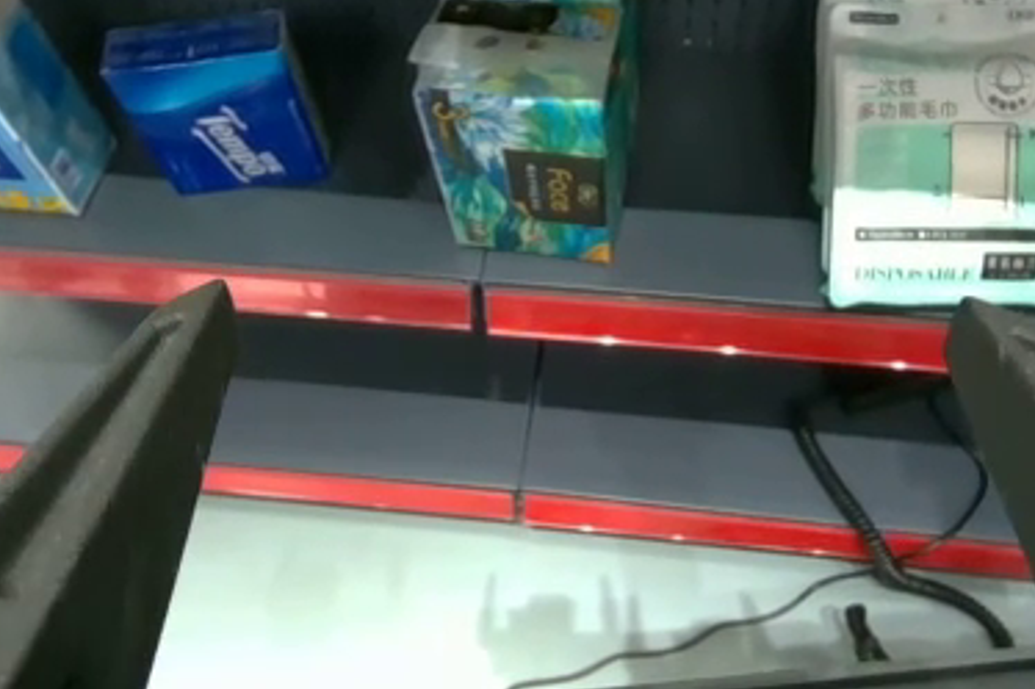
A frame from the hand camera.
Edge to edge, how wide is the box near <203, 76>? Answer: 14.7 cm
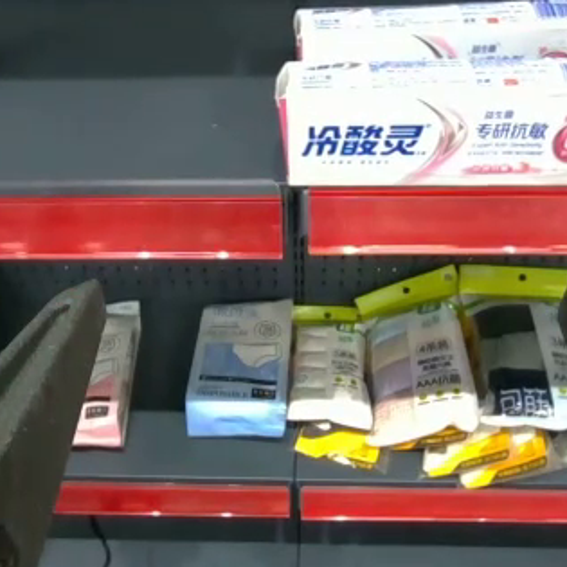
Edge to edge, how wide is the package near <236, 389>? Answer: 11.4 cm
